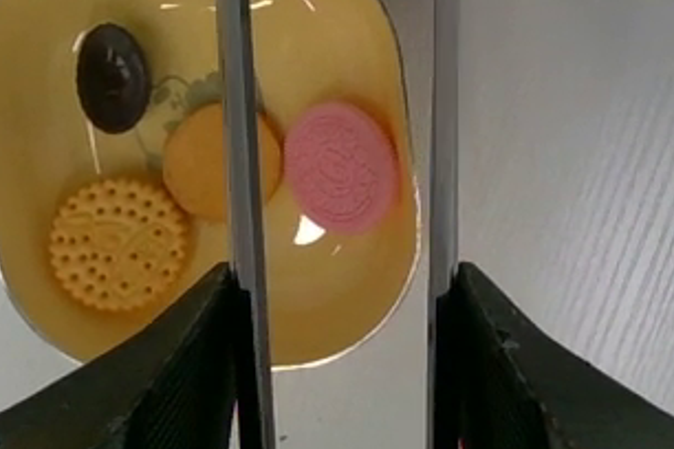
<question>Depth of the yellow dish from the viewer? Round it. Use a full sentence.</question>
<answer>The yellow dish appears at a camera distance of 11 inches.</answer>
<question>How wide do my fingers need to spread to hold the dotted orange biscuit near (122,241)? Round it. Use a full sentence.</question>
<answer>The true width of the dotted orange biscuit near (122,241) is 2 inches.</answer>
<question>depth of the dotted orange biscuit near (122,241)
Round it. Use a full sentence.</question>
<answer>The dotted orange biscuit near (122,241) sits 12 inches from the camera.</answer>
